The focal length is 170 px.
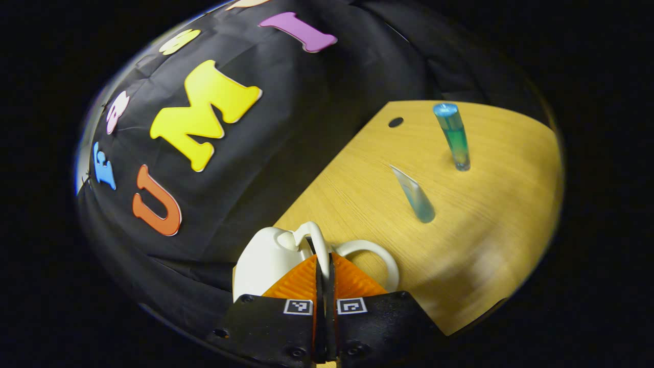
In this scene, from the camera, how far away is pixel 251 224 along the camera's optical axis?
516 mm

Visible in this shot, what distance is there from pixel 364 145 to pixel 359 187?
0.162 metres

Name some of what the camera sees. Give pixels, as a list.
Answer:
- suitcase (265,258)
- tabletop (481,245)

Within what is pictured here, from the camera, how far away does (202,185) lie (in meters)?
0.403

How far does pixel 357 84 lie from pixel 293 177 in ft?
1.300

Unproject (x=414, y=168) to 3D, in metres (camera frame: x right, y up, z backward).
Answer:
(0.178, 0.038, -0.294)

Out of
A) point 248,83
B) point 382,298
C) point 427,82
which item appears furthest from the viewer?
point 427,82

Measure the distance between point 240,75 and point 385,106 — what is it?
486mm

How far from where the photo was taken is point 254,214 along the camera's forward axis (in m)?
0.505

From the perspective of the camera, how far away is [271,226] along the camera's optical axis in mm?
545

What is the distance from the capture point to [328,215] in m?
0.394

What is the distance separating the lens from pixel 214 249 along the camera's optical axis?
51.1cm

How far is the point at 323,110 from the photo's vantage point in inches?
16.63

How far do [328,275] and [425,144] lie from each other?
34.5 centimetres

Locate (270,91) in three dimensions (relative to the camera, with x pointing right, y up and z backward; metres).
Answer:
(-0.154, 0.289, -0.352)

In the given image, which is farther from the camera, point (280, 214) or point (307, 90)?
point (280, 214)

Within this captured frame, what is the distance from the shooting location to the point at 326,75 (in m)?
0.373

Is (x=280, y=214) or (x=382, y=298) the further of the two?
(x=280, y=214)
